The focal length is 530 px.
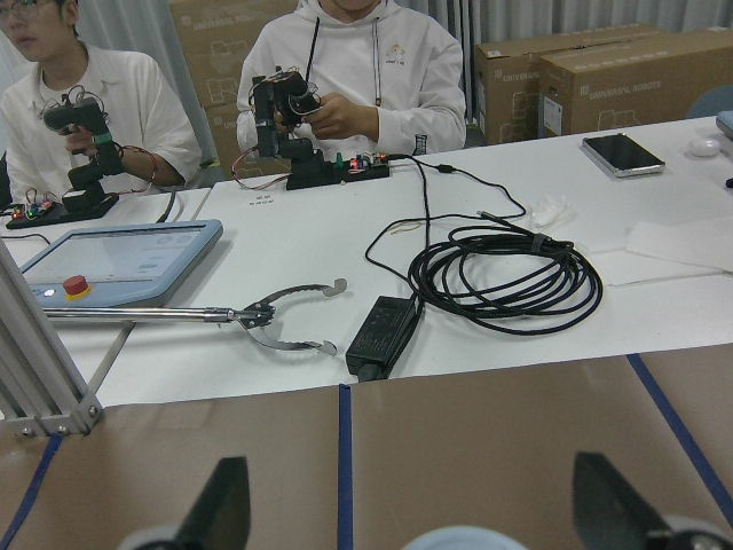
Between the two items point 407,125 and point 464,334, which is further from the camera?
point 407,125

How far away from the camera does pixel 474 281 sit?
2.195ft

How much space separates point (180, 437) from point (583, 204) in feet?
2.12

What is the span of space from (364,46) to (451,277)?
0.80 metres

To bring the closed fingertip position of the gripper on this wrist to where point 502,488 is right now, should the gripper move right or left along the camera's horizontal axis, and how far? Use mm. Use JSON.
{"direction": "right", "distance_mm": 77}

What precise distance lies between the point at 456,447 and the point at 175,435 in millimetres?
223

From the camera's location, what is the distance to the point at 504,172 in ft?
3.06

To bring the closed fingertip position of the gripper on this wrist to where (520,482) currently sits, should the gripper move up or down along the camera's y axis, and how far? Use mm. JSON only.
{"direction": "down", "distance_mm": 81}

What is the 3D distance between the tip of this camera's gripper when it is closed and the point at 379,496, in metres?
0.22

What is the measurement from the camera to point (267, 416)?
0.43 meters

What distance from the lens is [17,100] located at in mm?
1303

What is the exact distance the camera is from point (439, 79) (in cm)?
127.3

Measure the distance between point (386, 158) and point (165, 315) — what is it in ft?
1.77

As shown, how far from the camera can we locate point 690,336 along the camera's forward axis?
548 millimetres

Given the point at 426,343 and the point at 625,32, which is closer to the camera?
the point at 426,343

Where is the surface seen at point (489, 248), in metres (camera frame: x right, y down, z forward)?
(0.164, -0.037, 0.722)

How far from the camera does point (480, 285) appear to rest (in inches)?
25.92

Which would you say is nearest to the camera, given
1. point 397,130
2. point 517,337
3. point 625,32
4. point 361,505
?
point 361,505

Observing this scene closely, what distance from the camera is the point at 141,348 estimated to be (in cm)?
65.8

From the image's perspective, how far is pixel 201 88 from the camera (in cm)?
258.8

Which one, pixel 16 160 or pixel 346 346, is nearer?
pixel 346 346

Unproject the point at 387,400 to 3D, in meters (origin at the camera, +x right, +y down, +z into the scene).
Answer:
(0.015, 0.101, 0.430)

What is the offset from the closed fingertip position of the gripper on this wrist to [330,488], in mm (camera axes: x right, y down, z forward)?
(-39, 91, 211)

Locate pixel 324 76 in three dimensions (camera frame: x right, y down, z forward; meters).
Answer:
(-0.105, -0.471, 1.262)

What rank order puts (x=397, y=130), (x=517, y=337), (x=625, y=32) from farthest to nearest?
(x=625, y=32), (x=397, y=130), (x=517, y=337)

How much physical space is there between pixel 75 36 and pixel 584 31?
2.57m

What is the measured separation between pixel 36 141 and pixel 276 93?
736 millimetres
